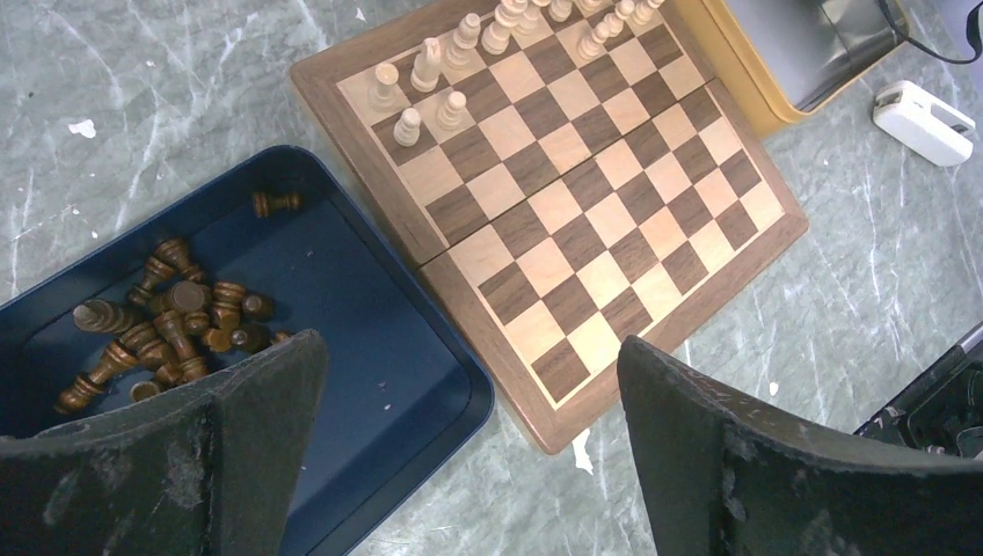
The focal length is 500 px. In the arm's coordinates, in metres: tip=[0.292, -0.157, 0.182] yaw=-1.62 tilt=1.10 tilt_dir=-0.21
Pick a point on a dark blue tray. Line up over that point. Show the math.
Dark blue tray: pixel (407, 390)
Spot straight below the gripper: (398, 357)
Offset right in the image ≈ 0.006 m
Offset up in the image ≈ -0.021 m
Image right, in the arm's axes = (cos(yaw), sin(yaw)) = (cos(-1.62), sin(-1.62)) = (-0.049, -0.999)
Image up, in the arm's axes = (-sin(yaw), cos(yaw)) = (0.999, -0.049)
Move = offset right × image right + offset up × image up = 0.006 × (-0.049, -0.999) + (-0.021) × (0.999, -0.049) = (-0.021, -0.005) m
New position = tip + move = (0.292, -0.157) + (-0.021, -0.005) = (0.271, -0.162) m
Length of the move = √((-0.021)² + (-0.005)²) = 0.022 m
Lined up before moving (within 0.02 m)? 0.022 ≥ 0.02, so no
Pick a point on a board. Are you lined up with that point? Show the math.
Board: pixel (584, 214)
Spot straight below the gripper: (398, 357)
Offset right in the image ≈ 0.118 m
Offset up in the image ≈ 0.098 m
Image right, in the arm's axes = (cos(yaw), sin(yaw)) = (cos(-1.62), sin(-1.62)) = (-0.049, -0.999)
Image up, in the arm's axes = (-sin(yaw), cos(yaw)) = (0.999, -0.049)
Move = offset right × image right + offset up × image up = 0.118 × (-0.049, -0.999) + 0.098 × (0.999, -0.049) = (0.092, -0.123) m
New position = tip + move = (0.292, -0.157) + (0.092, -0.123) = (0.384, -0.280) m
Length of the move = √(0.092² + (-0.123)²) = 0.154 m
Lined up (within 0.02 m)? 0.154 ≥ 0.02, so no
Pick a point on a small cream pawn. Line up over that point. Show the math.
Small cream pawn: pixel (407, 126)
Spot straight below the gripper: (398, 357)
Offset right in the image ≈ -0.007 m
Offset up in the image ≈ 0.134 m
Image right, in the arm's axes = (cos(yaw), sin(yaw)) = (cos(-1.62), sin(-1.62)) = (-0.049, -0.999)
Image up, in the arm's axes = (-sin(yaw), cos(yaw)) = (0.999, -0.049)
Move = offset right × image right + offset up × image up = -0.007 × (-0.049, -0.999) + 0.134 × (0.999, -0.049) = (0.134, 0.000) m
New position = tip + move = (0.292, -0.157) + (0.134, 0.000) = (0.426, -0.157) m
Length of the move = √(0.134² + 0.000²) = 0.134 m
Lined up before moving (within 0.02 m)? 0.134 ≥ 0.02, so no
